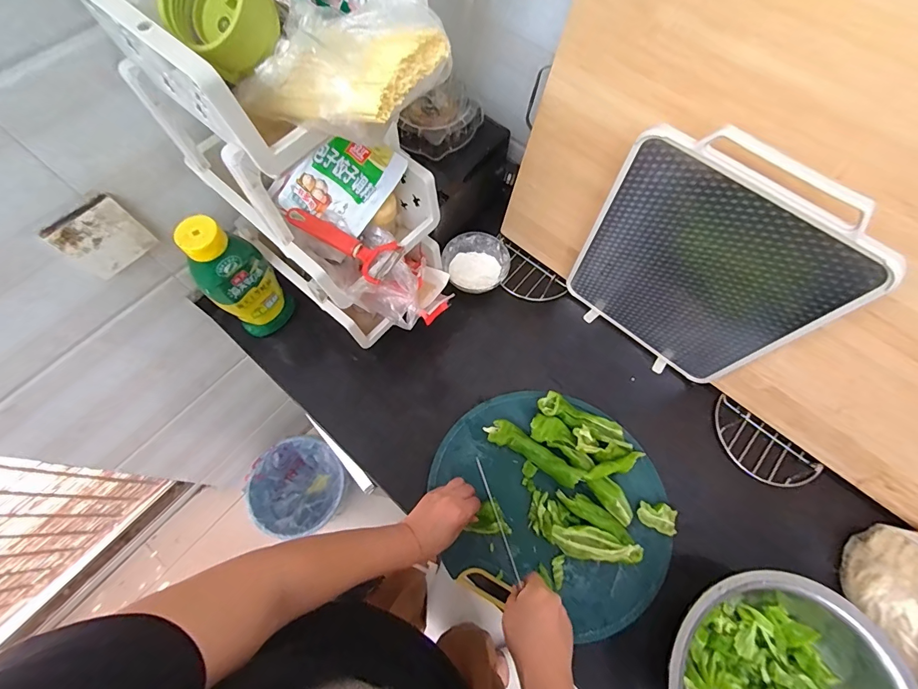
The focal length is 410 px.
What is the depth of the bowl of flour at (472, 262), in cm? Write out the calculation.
Edge pixels: (442, 261), (510, 261)
Physical size ≈ 12.7 cm
Size in the image = 510 - 442 = 68 px
Distance = focal length * physical size / size in the image = 410 * 12.7 / 68 = 76.6 cm
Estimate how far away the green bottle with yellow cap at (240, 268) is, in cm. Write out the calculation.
Edge pixels: (179, 222), (284, 326)
Physical size ≈ 22.2 cm
Size in the image = sqrt((284 - 179)^2 + (326 - 222)^2) = 148 px
Distance = focal length * physical size / size in the image = 410 * 22.2 / 148 = 61.5 cm
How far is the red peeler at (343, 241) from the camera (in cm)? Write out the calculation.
Edge pixels: (284, 216), (400, 255)
Physical size ≈ 16.6 cm
Size in the image = sqrt((400 - 284)^2 + (255 - 216)^2) = 122 px
Distance = focal length * physical size / size in the image = 410 * 16.6 / 122 = 55.8 cm
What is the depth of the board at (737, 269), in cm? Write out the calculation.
Edge pixels: (632, 146), (897, 286)
Physical size ≈ 41.3 cm
Size in the image = sqrt((897 - 632)^2 + (286 - 146)^2) = 300 px
Distance = focal length * physical size / size in the image = 410 * 41.3 / 300 = 56.4 cm
